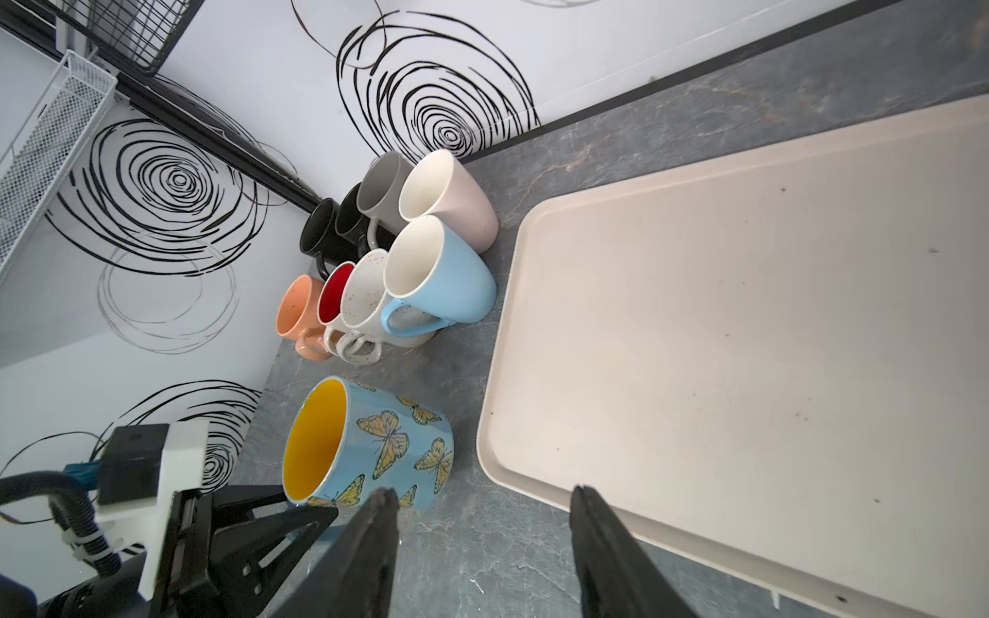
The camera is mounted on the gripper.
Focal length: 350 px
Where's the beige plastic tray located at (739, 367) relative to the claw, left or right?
Right.
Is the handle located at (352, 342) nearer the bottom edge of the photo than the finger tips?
No.
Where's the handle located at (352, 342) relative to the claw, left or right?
Left.
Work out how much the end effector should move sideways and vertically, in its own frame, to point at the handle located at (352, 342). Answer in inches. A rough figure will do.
Left: 6 inches, down: 5 inches.
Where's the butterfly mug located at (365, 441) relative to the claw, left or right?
Left.
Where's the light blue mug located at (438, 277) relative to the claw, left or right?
Left.
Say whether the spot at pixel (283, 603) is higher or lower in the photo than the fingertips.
Lower.
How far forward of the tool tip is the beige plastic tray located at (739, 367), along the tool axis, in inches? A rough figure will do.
5 inches.
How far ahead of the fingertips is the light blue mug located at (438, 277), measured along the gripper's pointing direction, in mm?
226 millimetres.
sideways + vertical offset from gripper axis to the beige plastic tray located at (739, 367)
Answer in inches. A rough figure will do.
Right: 7 inches, down: 2 inches.
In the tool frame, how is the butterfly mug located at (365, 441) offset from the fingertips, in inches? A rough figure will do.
Left: 3 inches, down: 4 inches, forward: 5 inches.
